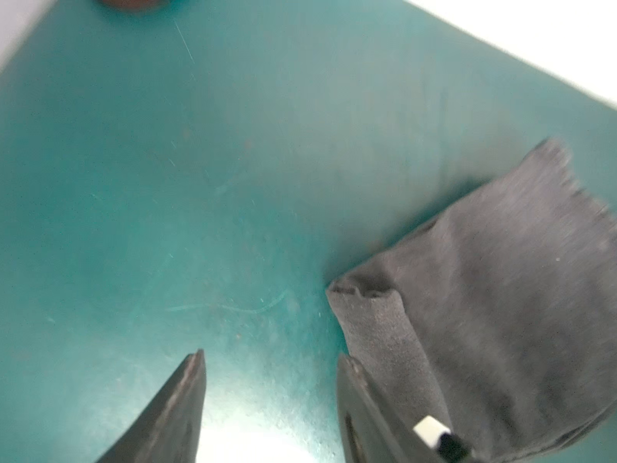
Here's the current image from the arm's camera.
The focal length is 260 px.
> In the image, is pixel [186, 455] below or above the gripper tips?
below
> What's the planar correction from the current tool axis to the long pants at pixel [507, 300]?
right by 22.8 cm / down by 8.5 cm
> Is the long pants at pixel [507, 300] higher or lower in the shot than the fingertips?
higher
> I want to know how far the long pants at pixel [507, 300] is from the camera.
about 25.2 cm
